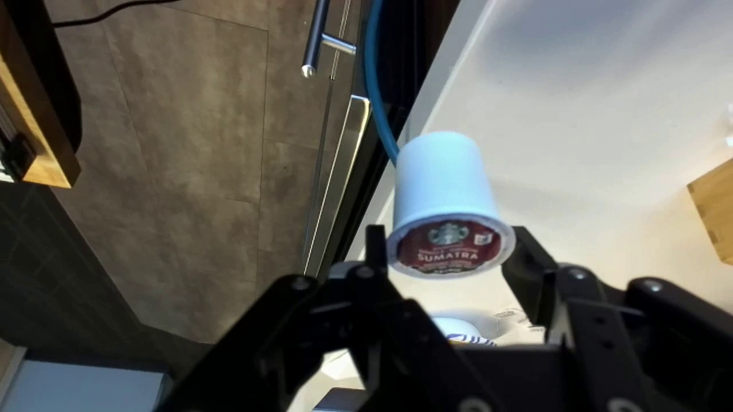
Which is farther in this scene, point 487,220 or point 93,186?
point 93,186

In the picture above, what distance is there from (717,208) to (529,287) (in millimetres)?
222

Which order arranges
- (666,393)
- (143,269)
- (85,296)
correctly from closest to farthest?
(666,393) → (143,269) → (85,296)

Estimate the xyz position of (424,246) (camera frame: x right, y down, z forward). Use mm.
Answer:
(20, 15, 155)

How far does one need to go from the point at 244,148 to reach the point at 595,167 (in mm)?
1462

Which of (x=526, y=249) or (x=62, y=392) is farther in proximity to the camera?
(x=62, y=392)

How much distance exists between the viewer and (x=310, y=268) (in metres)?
0.57

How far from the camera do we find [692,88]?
9.08 inches

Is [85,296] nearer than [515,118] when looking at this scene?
No

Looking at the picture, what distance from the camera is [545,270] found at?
130mm

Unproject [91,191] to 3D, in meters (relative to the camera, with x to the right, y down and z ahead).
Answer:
(-1.260, -0.072, 1.904)

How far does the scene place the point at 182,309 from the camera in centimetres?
313.5

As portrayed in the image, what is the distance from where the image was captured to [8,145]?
0.41 metres

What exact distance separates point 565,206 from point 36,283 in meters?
3.59

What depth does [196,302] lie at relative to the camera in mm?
2978

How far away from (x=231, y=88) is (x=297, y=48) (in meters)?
0.28

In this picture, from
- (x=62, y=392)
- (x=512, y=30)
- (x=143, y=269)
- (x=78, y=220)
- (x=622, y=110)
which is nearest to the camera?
(x=512, y=30)

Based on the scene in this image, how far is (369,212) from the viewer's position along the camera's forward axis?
0.38m

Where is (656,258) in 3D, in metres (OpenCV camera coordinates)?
(0.270, 0.049, 0.395)

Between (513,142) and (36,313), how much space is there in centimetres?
426.9

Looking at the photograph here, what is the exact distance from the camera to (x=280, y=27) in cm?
117.8

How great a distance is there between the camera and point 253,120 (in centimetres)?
146.8

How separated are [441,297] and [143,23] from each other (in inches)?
46.78
